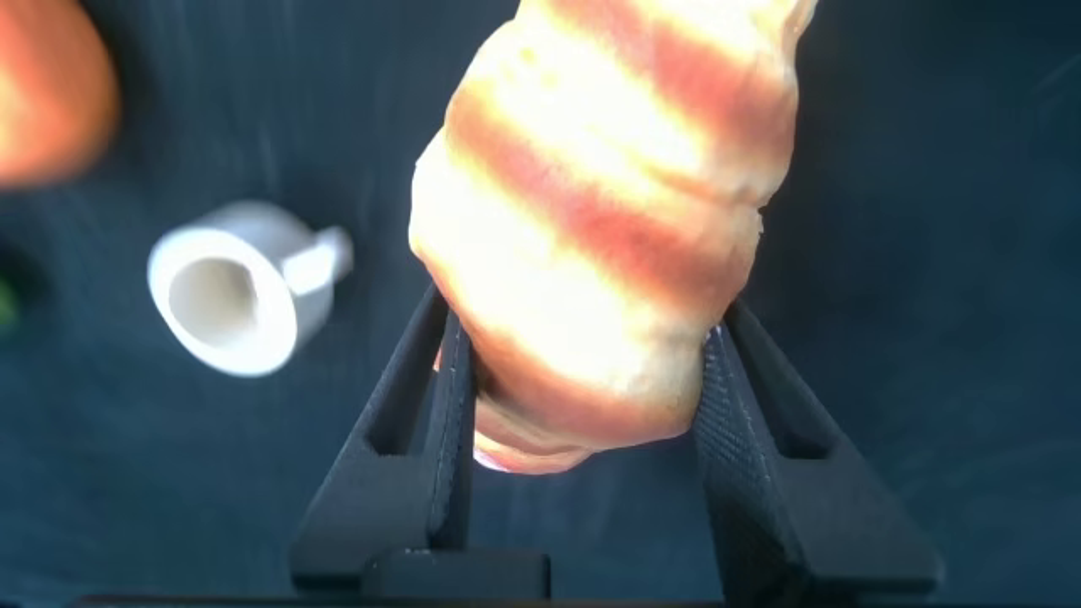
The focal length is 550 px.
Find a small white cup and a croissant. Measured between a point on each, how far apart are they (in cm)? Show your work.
Small white cup: pixel (242, 336), depth ≈ 22.4 cm
Croissant: pixel (602, 166), depth ≈ 8.0 cm
Gap across the image ≈ 13.4 cm
Depth gap = 22.4 − 8.0 = 14.4 cm
Distance = √(gap across the image² + depth gap²) = √(13.4² + 14.4²) = 19.7 cm
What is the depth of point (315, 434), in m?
0.277
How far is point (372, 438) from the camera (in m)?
0.080
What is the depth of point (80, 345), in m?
0.267
